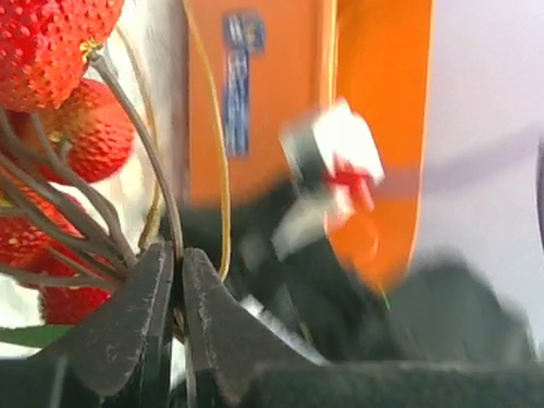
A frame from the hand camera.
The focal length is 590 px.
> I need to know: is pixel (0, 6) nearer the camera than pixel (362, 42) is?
Yes
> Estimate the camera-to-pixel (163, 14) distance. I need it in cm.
It's about 52.3 centimetres away.
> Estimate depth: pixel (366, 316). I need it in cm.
I'd estimate 32.3 centimetres.
